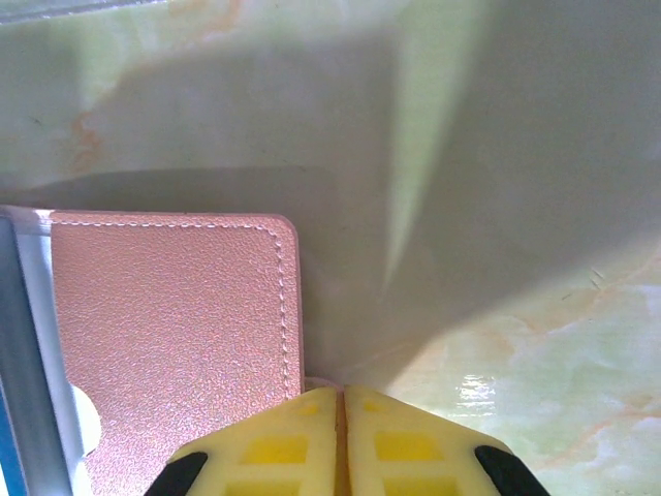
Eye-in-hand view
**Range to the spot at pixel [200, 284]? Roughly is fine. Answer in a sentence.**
I'd say 4 in.

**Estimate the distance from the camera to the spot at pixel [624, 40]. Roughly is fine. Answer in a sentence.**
That's 3 in.

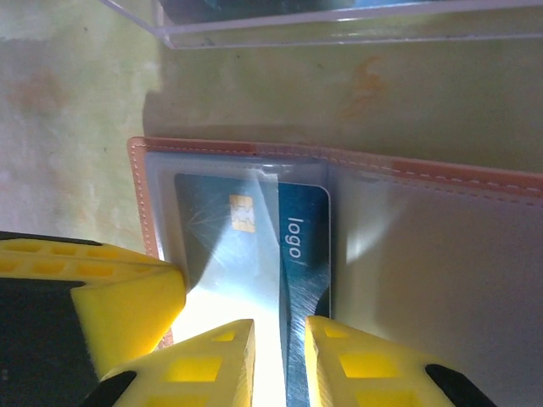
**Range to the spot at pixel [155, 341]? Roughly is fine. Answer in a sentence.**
I'd say 4 in.

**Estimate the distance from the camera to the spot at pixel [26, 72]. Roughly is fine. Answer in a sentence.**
That's 6 in.

